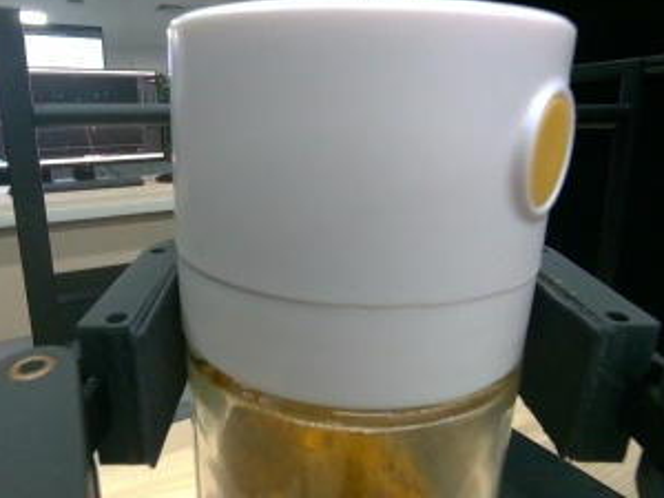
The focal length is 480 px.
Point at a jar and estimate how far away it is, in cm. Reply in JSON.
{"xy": [368, 242], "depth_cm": 5.7}
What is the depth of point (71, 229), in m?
1.400
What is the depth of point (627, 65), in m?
0.312
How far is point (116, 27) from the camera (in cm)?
467.0
